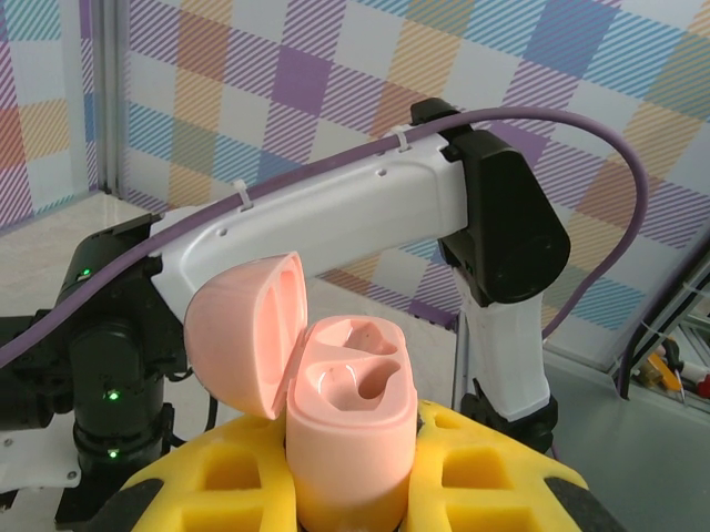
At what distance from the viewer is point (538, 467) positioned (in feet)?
0.211

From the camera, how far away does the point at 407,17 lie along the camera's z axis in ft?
2.041

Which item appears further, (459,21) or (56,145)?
(56,145)

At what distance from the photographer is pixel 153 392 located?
0.290m

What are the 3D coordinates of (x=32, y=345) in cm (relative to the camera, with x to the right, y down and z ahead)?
(-16.6, 4.1, 22.7)

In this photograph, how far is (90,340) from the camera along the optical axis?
0.216 metres

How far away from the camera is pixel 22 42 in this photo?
608mm

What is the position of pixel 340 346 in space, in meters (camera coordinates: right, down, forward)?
(-0.002, 0.016, 0.090)

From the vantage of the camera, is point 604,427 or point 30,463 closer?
point 30,463

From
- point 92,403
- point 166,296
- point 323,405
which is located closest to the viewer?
point 323,405

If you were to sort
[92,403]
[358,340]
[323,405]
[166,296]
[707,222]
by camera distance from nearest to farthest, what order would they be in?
[323,405] < [358,340] < [166,296] < [92,403] < [707,222]

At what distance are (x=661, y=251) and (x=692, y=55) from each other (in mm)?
283

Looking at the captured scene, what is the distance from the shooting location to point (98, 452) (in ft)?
0.956

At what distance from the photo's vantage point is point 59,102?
27.61 inches

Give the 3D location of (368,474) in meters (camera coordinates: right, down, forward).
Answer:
(0.003, 0.029, 0.060)

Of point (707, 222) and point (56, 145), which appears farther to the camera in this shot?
point (56, 145)

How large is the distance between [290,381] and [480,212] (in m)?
0.196

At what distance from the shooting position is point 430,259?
0.791 meters

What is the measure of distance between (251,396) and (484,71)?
26.50 inches

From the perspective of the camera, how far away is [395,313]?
759 mm

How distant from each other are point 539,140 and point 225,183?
550 mm

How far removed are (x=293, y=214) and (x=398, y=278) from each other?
0.607 m

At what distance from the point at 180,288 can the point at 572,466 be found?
59.2cm
